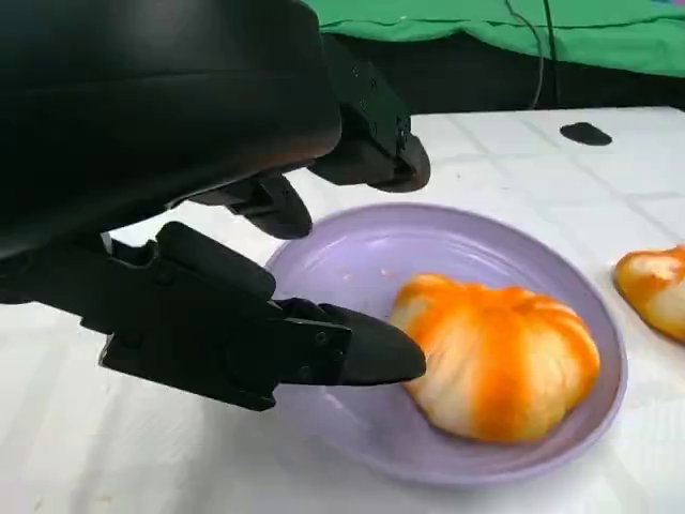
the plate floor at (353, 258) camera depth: 28.9 centimeters
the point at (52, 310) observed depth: 25.7 centimeters
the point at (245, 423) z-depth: 20.3 centimeters
